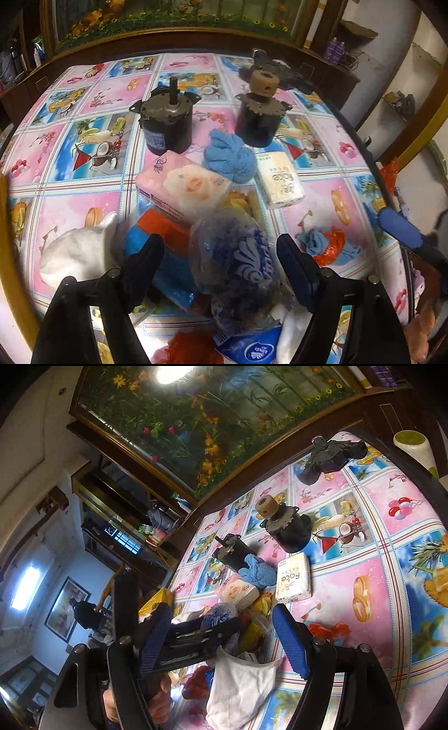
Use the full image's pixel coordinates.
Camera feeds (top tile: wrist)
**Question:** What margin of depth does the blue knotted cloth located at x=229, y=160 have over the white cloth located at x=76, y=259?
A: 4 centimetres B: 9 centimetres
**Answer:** B: 9 centimetres

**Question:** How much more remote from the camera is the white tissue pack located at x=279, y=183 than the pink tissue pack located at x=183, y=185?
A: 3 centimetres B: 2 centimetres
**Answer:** A: 3 centimetres

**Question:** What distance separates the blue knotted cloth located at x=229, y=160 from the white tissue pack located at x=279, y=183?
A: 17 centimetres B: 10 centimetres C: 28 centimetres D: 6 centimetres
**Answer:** D: 6 centimetres

